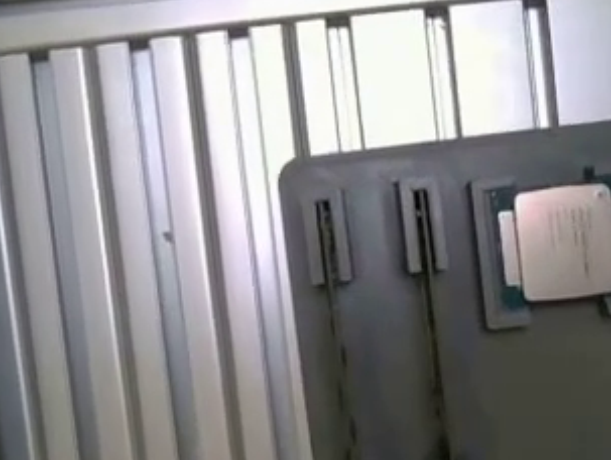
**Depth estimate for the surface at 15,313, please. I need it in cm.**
32.8 cm

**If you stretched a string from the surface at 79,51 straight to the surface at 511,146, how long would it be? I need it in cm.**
17.7 cm

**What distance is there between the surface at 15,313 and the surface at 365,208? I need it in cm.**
14.9 cm

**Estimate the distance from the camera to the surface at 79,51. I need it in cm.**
33.1 cm

